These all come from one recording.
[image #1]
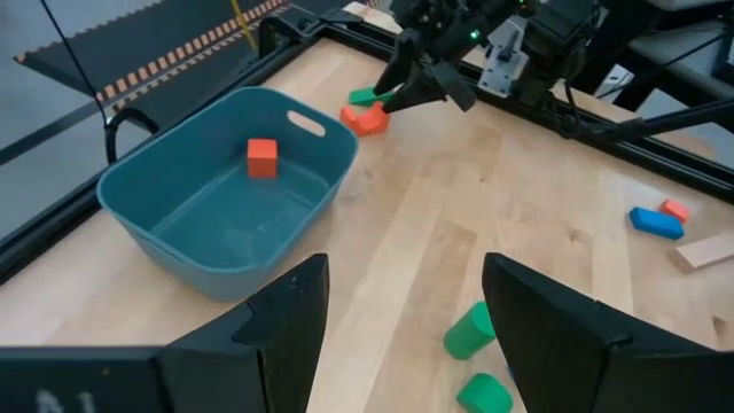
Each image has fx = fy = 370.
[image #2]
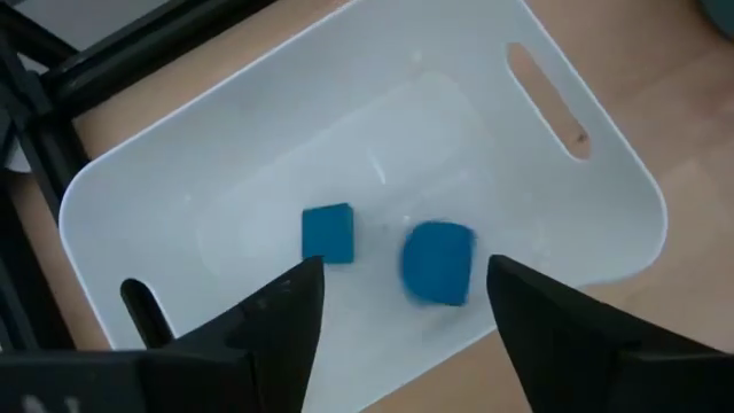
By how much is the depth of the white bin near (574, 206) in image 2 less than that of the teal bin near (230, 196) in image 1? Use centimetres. 19.3 centimetres
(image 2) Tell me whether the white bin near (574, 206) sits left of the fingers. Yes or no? no
